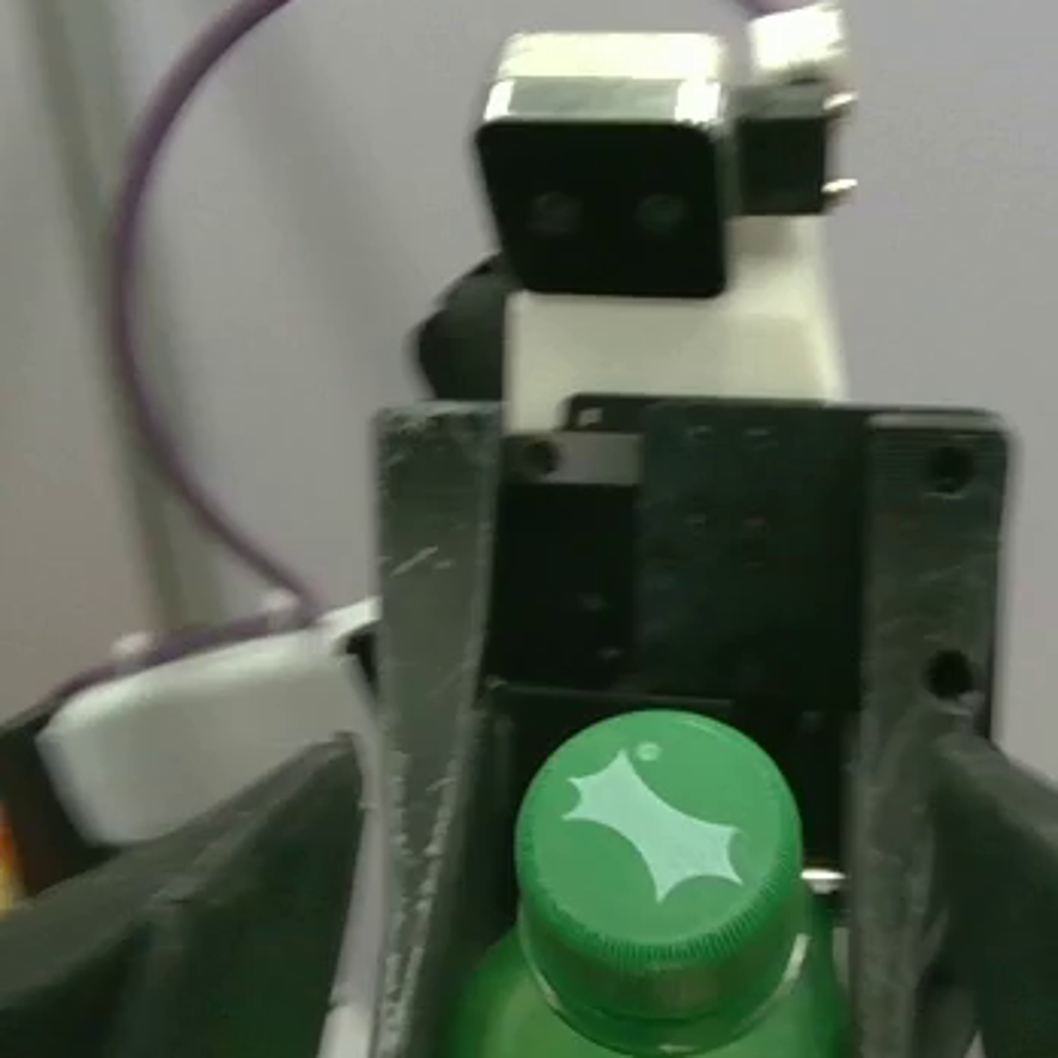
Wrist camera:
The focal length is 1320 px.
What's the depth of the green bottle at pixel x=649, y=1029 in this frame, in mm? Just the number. 138
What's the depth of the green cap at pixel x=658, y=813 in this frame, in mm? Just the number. 141
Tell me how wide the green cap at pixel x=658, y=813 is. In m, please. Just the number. 0.029
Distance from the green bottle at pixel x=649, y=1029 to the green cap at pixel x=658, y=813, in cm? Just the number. 2.2
